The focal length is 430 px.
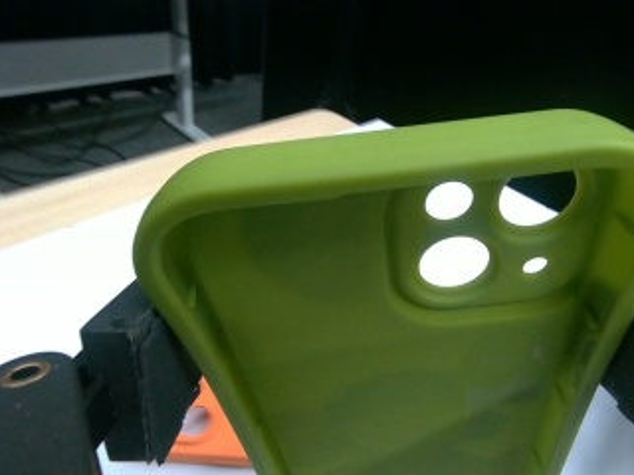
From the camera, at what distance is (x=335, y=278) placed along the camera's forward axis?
72mm

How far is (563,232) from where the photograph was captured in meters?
0.068

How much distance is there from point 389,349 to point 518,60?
0.997m

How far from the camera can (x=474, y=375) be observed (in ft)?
0.277

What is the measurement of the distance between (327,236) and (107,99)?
224.2 centimetres

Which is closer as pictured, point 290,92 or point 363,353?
point 363,353

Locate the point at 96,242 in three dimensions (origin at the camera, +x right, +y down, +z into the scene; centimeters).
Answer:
(-16.6, 0.4, 33.9)

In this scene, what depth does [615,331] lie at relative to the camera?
0.220 ft

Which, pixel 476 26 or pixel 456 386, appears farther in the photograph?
pixel 476 26

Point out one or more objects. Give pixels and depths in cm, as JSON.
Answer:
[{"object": "green phone case", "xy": [411, 327], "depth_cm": 7.8}]

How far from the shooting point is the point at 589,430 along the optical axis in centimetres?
26.3

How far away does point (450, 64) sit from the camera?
1.076m

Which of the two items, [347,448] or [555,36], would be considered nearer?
[347,448]

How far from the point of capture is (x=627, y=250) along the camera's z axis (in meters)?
0.061

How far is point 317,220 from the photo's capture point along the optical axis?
0.066 metres

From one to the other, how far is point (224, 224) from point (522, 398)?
2.83 inches

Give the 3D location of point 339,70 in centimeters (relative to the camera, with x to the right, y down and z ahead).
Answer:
(8.4, -59.8, 153.2)
